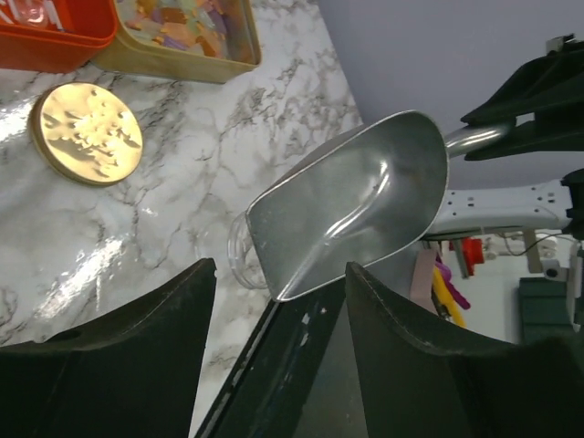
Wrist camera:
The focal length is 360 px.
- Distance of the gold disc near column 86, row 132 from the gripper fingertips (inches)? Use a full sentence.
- The straight-line distance between the gripper tips and the gold disc near column 86, row 132 is 8.9 in.
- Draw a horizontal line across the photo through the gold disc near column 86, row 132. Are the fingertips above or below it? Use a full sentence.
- The fingertips appear below the gold disc near column 86, row 132 in the photo.
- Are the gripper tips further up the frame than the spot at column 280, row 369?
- Yes.
